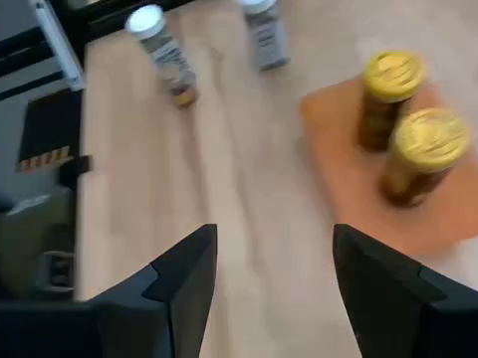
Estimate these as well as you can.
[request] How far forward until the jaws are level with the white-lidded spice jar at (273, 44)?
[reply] roughly 14 inches
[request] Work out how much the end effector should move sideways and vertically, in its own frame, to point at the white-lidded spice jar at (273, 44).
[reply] right 1 inch, up 3 inches
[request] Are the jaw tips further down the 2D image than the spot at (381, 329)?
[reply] no
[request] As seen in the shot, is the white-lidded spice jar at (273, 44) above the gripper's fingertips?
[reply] yes
